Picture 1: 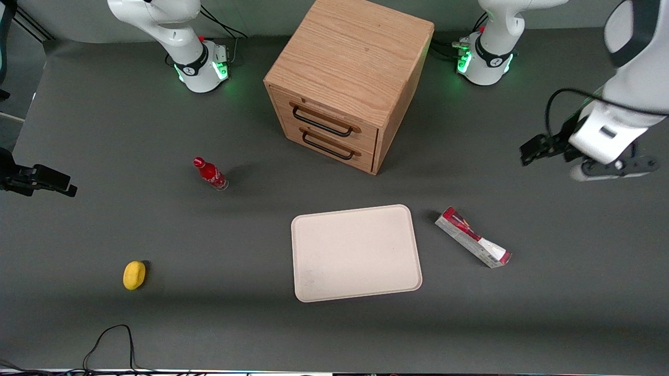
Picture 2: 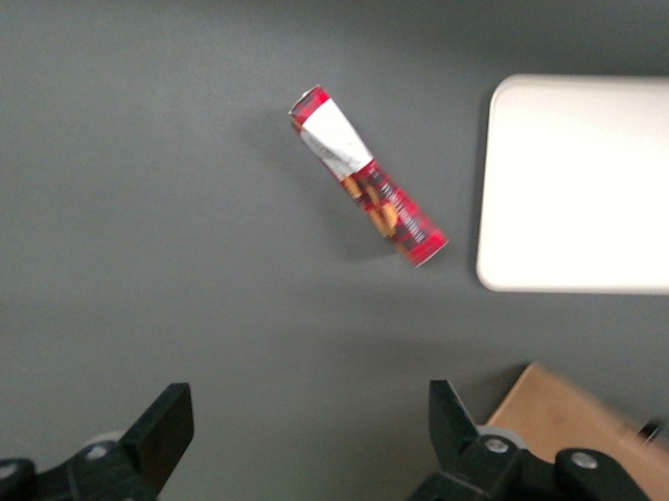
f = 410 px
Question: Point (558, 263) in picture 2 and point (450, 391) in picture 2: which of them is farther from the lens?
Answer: Point (558, 263) in picture 2 is more distant.

